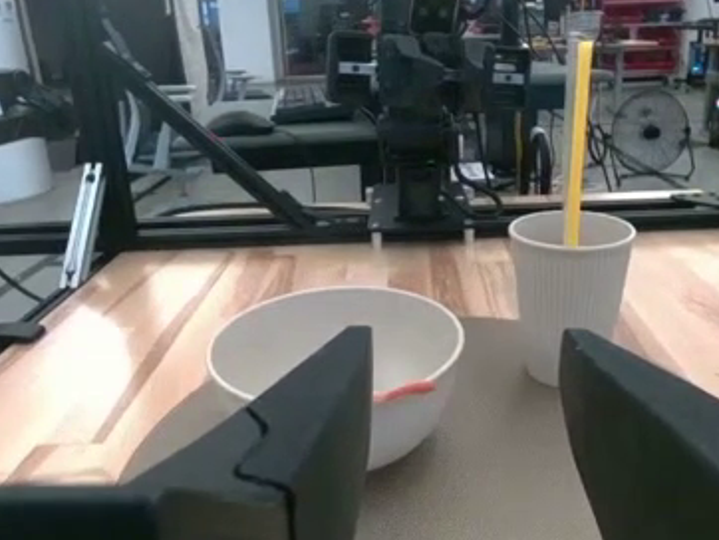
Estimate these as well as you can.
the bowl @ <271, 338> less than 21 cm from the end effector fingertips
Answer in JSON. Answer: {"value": false}
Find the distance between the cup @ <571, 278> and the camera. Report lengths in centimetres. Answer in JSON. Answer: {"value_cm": 40.3}
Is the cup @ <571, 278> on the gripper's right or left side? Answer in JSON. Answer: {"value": "right"}
